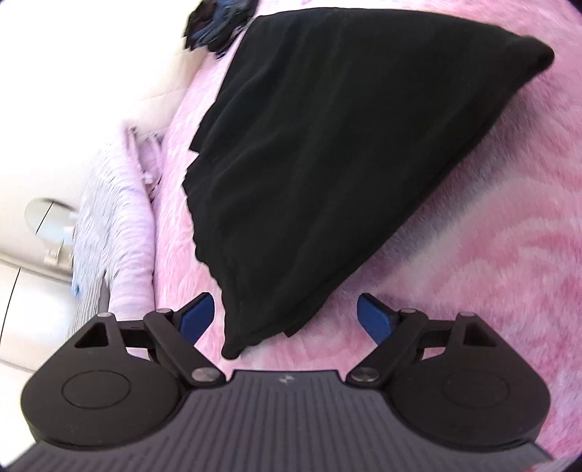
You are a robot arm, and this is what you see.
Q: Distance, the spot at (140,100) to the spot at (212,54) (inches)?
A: 16.0 inches.
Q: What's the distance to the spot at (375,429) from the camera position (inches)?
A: 1.6 inches.
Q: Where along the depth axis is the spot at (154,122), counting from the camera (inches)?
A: 42.7 inches.
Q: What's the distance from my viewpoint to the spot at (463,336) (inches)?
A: 2.6 inches.
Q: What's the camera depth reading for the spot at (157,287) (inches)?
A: 20.3 inches.
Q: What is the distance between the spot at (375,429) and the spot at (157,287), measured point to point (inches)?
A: 22.1 inches.
